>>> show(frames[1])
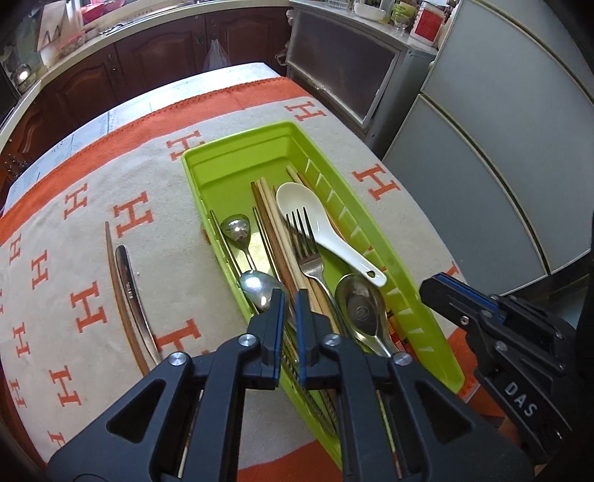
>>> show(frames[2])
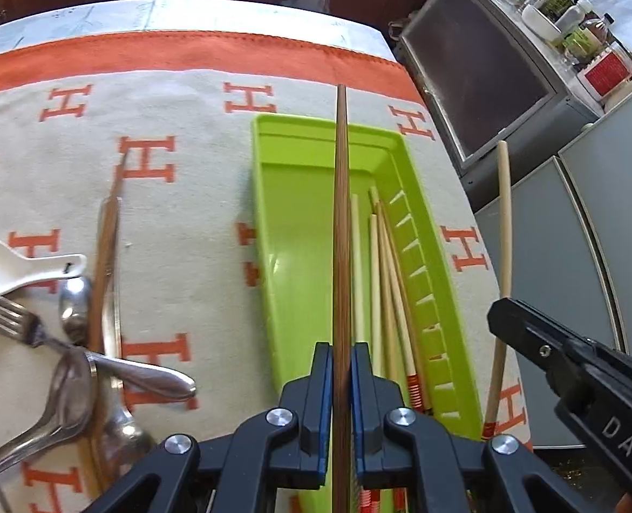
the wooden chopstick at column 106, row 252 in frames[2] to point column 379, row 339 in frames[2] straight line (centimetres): 18.3
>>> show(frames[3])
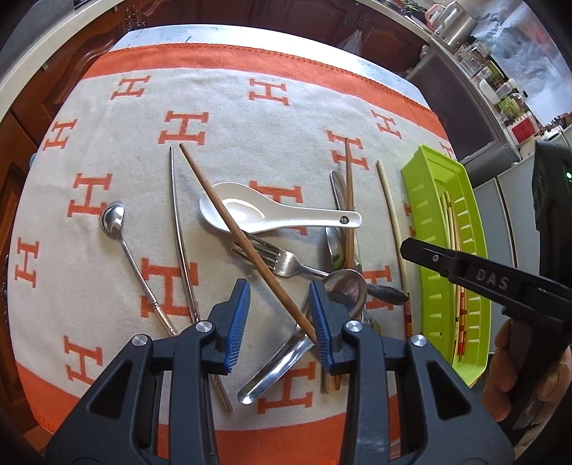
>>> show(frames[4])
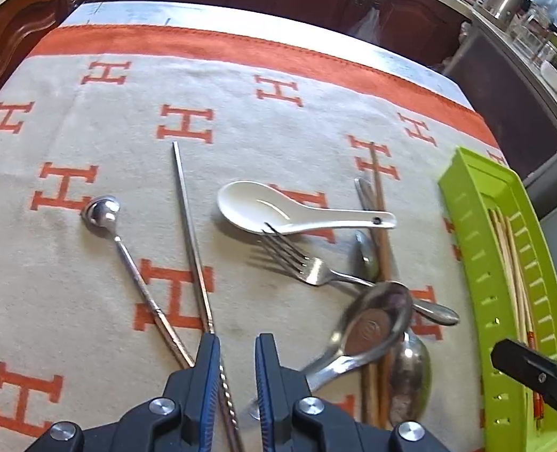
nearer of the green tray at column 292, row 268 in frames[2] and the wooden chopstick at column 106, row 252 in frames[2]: wooden chopstick
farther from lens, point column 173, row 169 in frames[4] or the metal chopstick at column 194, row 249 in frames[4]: point column 173, row 169 in frames[4]
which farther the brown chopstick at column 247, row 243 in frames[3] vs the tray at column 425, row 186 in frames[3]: tray
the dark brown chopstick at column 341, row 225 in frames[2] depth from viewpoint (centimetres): 13.3
